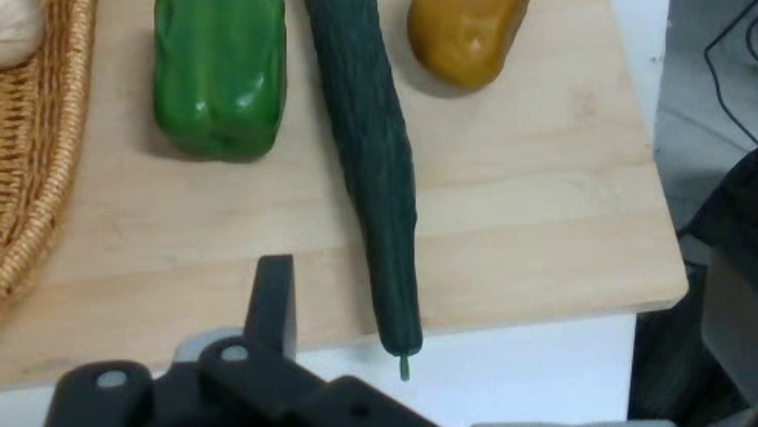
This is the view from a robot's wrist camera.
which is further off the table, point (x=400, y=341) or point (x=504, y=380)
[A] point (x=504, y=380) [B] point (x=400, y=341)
[B] point (x=400, y=341)

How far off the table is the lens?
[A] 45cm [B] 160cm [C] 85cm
[A] 45cm

